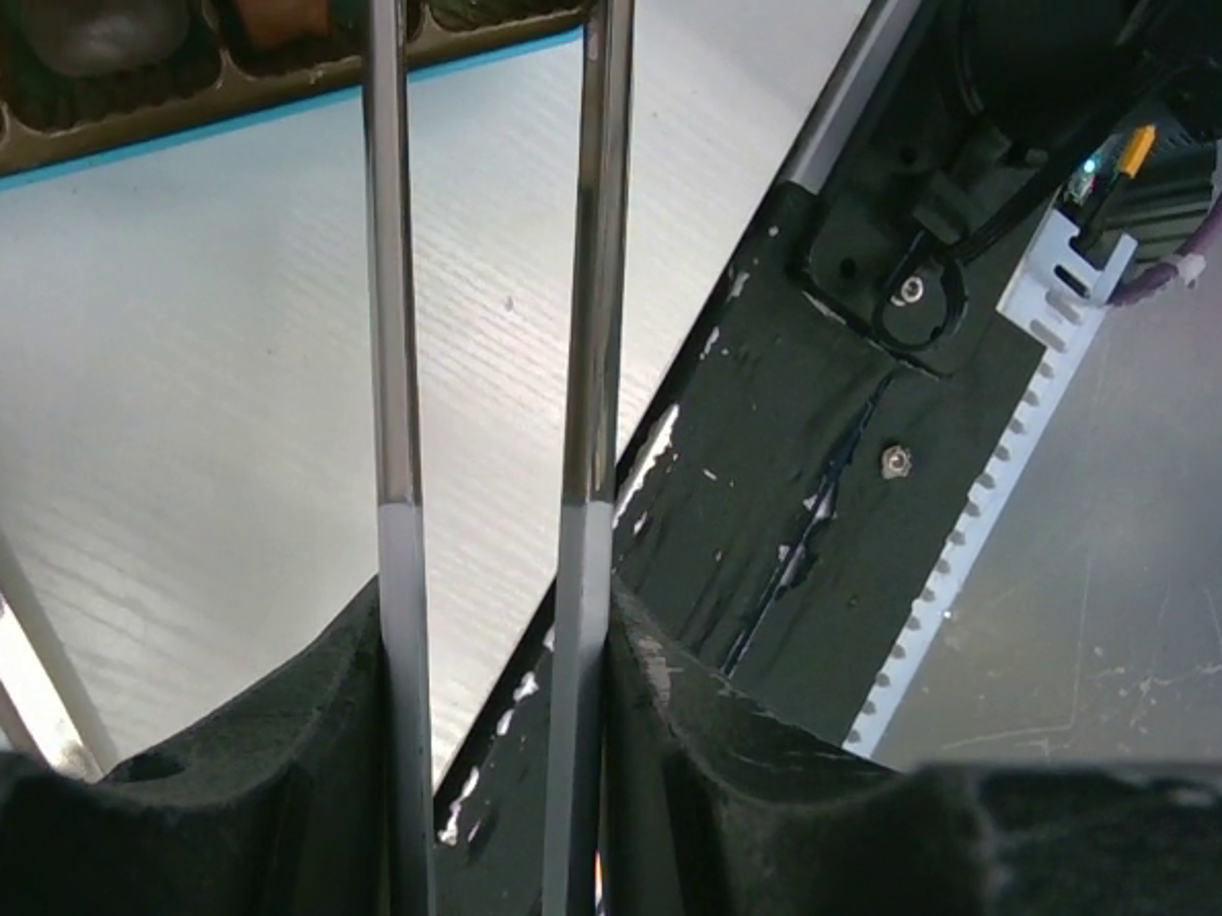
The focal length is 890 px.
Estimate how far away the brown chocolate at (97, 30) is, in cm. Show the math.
True size ≈ 2.7 cm
Opposite edges: (25, 30), (187, 30)
Size in pixels = 187 - 25 = 162 px
Depth = focal length · true size / size in pixels = 890 · 2.7 / 162 = 14.8 cm
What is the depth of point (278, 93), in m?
0.16
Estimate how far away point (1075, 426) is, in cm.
31.0
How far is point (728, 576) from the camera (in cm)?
28.0
